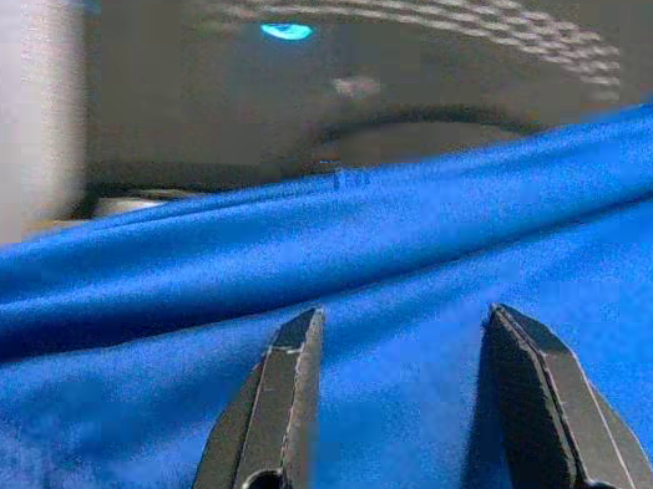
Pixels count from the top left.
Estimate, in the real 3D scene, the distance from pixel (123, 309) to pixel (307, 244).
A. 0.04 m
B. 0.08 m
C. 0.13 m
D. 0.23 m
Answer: A
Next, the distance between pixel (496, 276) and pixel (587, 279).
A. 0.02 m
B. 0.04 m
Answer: A
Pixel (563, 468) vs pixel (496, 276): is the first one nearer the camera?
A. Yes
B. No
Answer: A
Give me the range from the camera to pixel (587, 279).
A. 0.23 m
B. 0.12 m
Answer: B
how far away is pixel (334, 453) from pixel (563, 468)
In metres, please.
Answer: 0.05 m
